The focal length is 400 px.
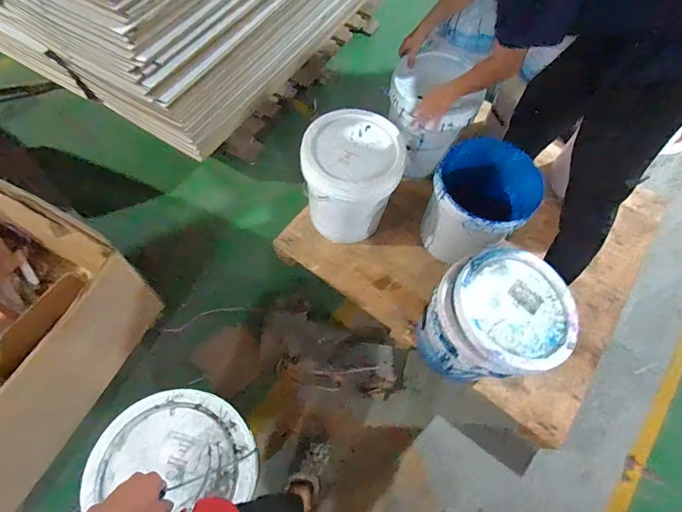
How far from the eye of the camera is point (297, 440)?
1.310 metres

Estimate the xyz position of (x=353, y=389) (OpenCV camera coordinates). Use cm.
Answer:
(4.5, 46.2, 138.2)

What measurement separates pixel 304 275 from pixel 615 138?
1048 millimetres

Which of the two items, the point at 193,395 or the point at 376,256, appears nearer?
the point at 193,395

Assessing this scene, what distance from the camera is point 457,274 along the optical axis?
100.3cm

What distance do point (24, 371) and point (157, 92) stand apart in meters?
0.820

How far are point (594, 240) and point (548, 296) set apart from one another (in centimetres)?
24.8

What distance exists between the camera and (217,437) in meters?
0.805

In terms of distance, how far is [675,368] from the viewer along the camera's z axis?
4.826 feet

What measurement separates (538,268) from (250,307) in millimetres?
992

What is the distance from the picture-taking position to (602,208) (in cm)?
106.2

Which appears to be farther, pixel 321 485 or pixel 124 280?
pixel 321 485

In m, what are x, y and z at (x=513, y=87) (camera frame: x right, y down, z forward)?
(0.642, -0.626, 1.486)

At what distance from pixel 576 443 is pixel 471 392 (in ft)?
1.276

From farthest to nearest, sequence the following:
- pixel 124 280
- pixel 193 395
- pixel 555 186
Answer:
pixel 555 186
pixel 124 280
pixel 193 395

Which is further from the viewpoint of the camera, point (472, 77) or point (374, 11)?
point (374, 11)

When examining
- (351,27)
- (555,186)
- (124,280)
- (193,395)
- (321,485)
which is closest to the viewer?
(193,395)

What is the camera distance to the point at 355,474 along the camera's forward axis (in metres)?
1.287

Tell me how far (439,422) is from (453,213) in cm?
71.2

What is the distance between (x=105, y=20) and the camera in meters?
1.015

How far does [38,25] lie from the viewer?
1293mm

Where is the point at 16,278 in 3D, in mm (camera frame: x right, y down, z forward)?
(-1070, 73, 1314)

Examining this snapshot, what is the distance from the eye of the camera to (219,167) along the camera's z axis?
170.3cm
